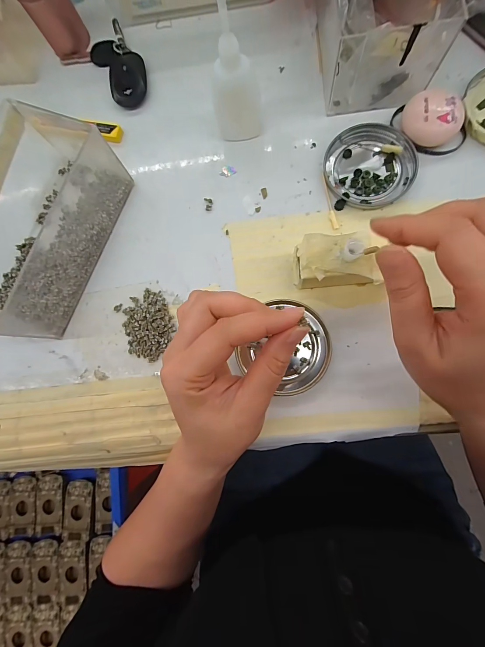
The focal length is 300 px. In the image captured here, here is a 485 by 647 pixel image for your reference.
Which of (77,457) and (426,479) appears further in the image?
(426,479)

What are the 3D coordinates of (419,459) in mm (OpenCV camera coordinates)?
(218, 168, 367)

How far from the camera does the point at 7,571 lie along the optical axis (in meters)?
0.529

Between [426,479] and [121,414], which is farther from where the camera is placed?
[426,479]

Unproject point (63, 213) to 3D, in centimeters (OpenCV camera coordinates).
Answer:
(-18.1, -11.1, 30.1)

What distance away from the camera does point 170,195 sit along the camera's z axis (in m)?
0.297

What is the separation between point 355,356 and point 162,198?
237 millimetres

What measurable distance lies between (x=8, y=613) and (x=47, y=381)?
54.8cm

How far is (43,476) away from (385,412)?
1.995ft

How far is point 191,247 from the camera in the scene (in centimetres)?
28.7

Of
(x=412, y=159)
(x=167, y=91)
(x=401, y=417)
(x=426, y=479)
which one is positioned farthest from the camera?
(x=426, y=479)

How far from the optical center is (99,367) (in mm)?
279

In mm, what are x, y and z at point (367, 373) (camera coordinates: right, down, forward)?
(105, 42, 250)

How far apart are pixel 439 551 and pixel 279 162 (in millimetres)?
451

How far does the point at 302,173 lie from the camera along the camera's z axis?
0.283m

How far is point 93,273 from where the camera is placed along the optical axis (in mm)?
294

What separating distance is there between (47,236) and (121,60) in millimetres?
200

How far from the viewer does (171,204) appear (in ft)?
0.968

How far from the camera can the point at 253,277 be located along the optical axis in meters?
0.275

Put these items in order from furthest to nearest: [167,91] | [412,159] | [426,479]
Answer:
[426,479] > [167,91] > [412,159]

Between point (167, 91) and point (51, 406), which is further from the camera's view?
point (167, 91)

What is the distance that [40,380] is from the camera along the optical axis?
0.942 feet

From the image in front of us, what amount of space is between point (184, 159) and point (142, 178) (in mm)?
46
